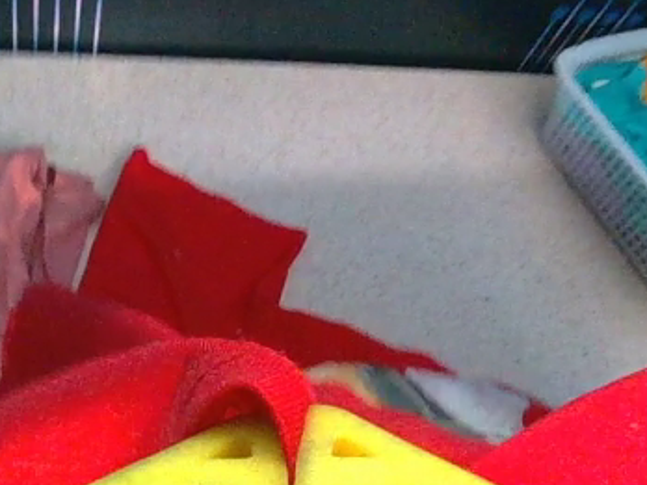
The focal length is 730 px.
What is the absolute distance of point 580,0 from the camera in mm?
798

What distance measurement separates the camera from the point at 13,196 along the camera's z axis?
0.53 meters

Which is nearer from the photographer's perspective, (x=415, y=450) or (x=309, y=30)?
(x=415, y=450)

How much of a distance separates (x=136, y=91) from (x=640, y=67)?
0.53m

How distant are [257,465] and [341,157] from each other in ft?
2.11

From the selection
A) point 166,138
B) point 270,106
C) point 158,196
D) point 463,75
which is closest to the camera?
point 158,196

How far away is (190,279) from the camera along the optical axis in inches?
23.06

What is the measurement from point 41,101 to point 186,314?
24.1 centimetres

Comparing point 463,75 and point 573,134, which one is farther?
point 463,75

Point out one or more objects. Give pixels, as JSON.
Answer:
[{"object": "white plastic mesh basket", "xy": [634, 218]}]

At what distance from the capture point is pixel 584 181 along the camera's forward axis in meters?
0.77

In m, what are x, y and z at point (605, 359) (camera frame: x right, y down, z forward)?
(0.257, 0.106, 0.687)

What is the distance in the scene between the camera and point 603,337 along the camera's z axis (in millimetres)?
700

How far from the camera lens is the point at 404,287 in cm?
65.6

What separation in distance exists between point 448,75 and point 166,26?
0.33 m

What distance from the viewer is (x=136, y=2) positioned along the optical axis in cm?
64.5

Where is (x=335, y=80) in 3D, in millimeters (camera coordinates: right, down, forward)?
(12, -173, 763)

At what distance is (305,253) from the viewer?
0.64 m
